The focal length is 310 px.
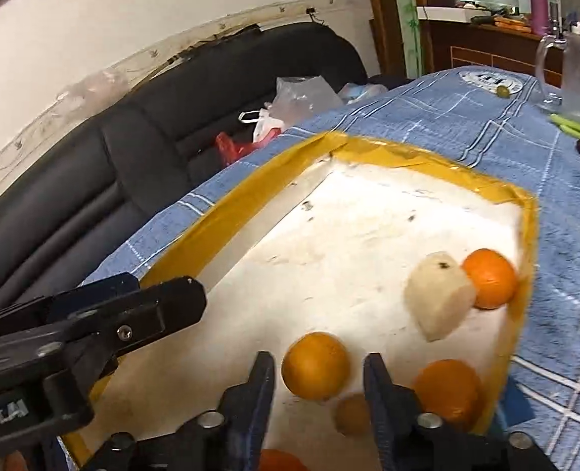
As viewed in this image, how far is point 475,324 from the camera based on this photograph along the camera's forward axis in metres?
0.150

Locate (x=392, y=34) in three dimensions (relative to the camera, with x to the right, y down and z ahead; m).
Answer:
(0.464, -1.007, 1.232)

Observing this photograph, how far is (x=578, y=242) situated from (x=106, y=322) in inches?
11.41

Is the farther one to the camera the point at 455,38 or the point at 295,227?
the point at 455,38

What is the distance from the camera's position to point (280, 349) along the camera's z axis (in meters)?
0.172

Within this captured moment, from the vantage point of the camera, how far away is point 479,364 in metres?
0.132

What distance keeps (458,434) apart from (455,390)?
0.051m

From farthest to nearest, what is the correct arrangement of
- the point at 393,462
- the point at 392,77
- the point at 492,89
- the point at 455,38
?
the point at 392,77, the point at 455,38, the point at 492,89, the point at 393,462

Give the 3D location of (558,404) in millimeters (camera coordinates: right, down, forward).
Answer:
(139, 82, 97)

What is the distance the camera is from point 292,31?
3.430 ft

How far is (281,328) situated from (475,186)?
173mm

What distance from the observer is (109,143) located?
808mm

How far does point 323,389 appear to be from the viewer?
0.124m

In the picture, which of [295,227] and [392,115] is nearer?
[295,227]

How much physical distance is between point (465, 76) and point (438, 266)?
20.25 inches

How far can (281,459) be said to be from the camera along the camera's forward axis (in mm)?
107

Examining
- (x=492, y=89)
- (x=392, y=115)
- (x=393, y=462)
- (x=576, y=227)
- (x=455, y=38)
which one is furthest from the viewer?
(x=455, y=38)

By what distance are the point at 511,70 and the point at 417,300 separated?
3.762 feet

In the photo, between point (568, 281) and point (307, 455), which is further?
point (568, 281)

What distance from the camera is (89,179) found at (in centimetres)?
79.0

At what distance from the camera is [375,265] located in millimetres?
202

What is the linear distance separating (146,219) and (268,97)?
0.579 meters

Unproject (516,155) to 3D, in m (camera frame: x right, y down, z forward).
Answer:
(0.238, -0.096, 0.262)
